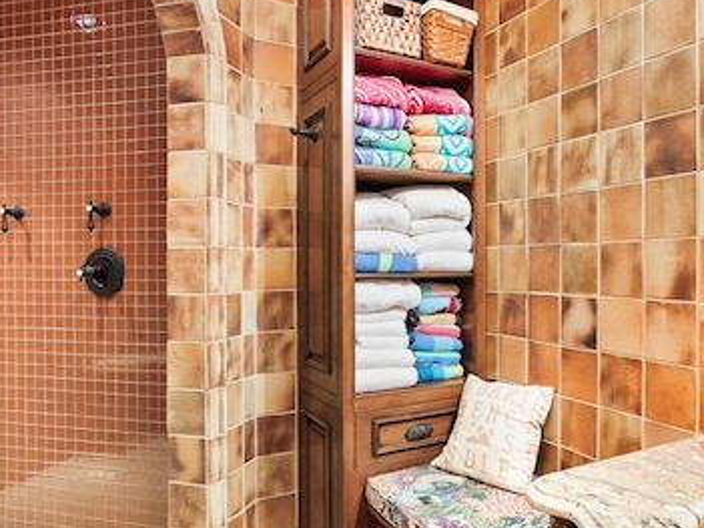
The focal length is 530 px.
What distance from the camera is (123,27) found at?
92.9 inches

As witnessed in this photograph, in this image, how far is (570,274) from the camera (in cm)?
157

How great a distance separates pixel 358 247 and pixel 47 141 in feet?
5.02

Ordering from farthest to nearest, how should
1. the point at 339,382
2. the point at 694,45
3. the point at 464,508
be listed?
the point at 339,382
the point at 464,508
the point at 694,45

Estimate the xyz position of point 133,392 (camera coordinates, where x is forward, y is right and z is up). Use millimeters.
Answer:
(2345, -865, -529)

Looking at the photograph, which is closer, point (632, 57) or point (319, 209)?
point (632, 57)

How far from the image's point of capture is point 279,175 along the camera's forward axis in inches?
85.2

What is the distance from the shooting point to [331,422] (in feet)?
6.08

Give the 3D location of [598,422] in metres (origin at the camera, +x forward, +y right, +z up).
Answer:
(1.46, 0.73, -0.47)

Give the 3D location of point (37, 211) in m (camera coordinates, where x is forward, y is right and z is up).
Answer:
(2.51, -1.30, 0.22)

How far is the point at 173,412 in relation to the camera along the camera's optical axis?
6.31 ft

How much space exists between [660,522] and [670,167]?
2.90 ft

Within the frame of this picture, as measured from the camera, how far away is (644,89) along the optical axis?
132 centimetres

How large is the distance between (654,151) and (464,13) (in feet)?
3.10

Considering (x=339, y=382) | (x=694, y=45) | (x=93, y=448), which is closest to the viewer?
(x=694, y=45)

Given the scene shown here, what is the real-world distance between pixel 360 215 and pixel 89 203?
4.05 ft

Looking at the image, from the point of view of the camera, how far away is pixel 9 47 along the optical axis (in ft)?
8.42

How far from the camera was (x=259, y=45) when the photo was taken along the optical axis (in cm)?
214

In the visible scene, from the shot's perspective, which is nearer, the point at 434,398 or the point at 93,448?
the point at 434,398

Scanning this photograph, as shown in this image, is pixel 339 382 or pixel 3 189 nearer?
pixel 339 382

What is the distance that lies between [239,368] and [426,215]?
2.89ft

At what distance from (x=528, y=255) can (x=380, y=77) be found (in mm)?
844

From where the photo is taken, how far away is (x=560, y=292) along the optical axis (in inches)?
63.4
